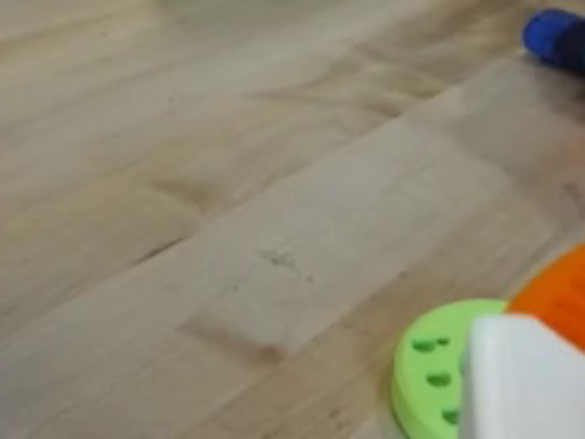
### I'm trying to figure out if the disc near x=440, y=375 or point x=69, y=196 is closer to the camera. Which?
The disc near x=440, y=375 is nearer.

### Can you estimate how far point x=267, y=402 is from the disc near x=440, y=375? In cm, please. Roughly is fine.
7 cm or so.

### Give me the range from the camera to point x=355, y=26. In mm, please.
Looks like 616 mm.

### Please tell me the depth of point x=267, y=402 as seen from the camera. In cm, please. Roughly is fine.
About 36 cm.

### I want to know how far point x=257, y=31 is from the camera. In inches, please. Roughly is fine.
Roughly 24 in from the viewpoint.

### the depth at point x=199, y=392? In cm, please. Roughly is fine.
It's about 36 cm away.

